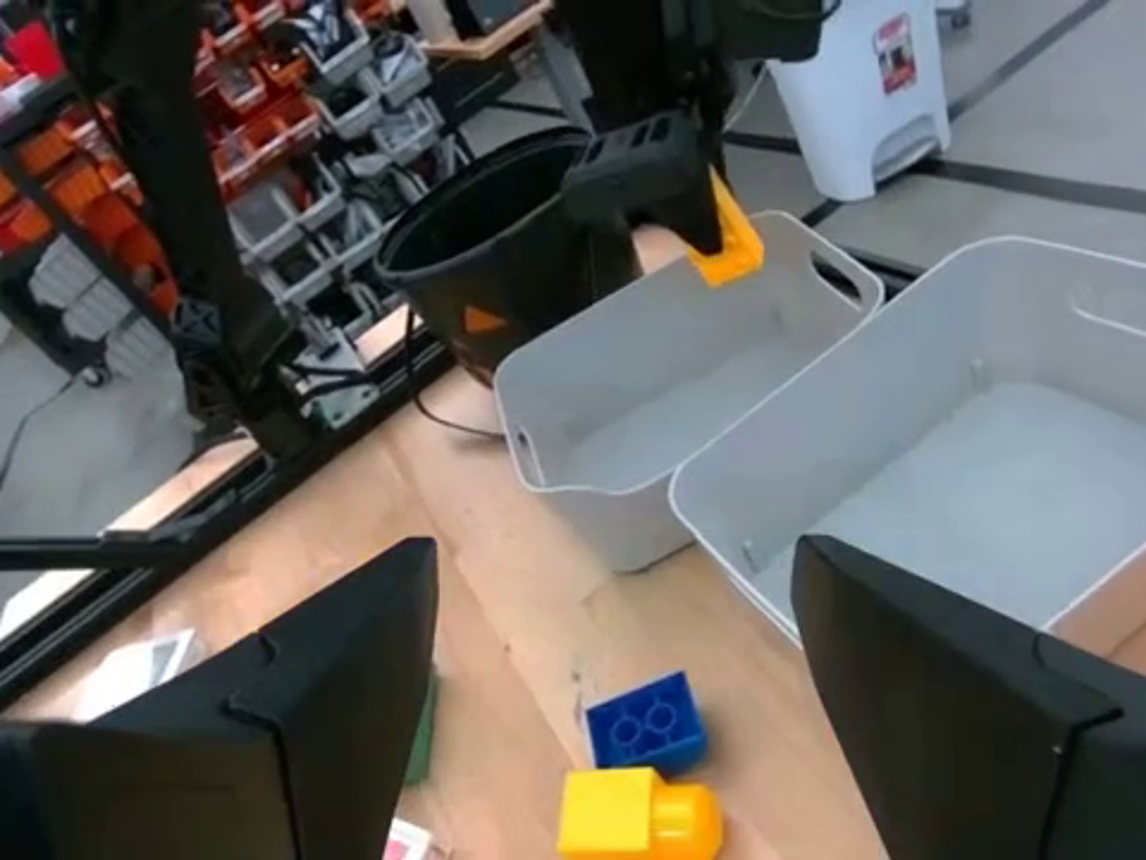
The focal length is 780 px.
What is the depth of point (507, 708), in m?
0.390
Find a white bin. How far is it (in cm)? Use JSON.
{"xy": [1030, 440], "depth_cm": 34.9}
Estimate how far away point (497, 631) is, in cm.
43.0
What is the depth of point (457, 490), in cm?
54.5
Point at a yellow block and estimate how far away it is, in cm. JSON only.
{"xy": [633, 815], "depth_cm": 28.8}
